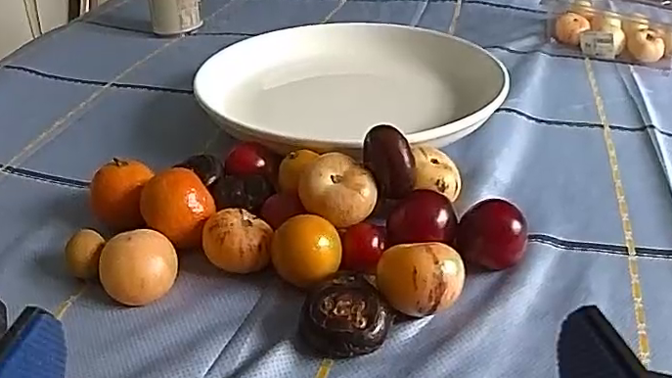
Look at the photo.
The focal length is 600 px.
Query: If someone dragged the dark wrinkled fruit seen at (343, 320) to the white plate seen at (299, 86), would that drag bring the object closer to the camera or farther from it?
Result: Farther.
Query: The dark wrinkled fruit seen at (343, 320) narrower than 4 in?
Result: Yep.
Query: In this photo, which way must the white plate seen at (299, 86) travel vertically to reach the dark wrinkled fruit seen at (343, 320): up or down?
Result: Down.
